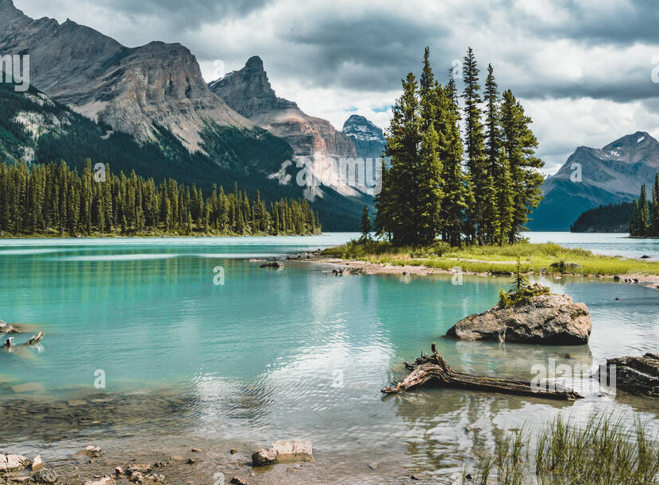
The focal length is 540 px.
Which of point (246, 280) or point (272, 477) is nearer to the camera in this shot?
point (272, 477)

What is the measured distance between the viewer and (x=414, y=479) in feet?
35.2

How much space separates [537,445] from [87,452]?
33.1ft

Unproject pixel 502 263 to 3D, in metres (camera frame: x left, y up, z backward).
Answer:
(-19.52, -2.35, -60.59)

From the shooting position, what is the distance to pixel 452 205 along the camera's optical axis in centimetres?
7495

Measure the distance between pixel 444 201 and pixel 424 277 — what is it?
2159cm

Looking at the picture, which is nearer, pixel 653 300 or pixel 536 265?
pixel 653 300

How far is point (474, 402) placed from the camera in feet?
52.7

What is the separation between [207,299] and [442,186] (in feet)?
135

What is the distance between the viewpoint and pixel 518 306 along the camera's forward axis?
25847 mm

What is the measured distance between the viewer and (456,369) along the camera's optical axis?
20250 mm

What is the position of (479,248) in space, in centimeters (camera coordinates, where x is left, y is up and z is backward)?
(-2051, -68, -7300)

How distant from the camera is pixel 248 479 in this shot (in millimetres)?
10819

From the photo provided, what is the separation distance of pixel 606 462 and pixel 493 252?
2340 inches

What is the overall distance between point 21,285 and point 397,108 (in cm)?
5077

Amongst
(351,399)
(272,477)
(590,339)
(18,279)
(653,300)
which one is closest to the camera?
(272,477)

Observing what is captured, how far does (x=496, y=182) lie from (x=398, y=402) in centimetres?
6714

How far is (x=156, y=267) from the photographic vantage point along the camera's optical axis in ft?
236

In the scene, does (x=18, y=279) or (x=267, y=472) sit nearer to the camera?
(x=267, y=472)

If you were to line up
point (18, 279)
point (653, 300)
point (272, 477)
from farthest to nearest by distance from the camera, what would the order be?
point (18, 279), point (653, 300), point (272, 477)

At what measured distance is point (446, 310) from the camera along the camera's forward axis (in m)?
35.0

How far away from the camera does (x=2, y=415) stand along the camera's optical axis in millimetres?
15236

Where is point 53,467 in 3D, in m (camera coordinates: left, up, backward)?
(5.69, -4.62, -11.53)
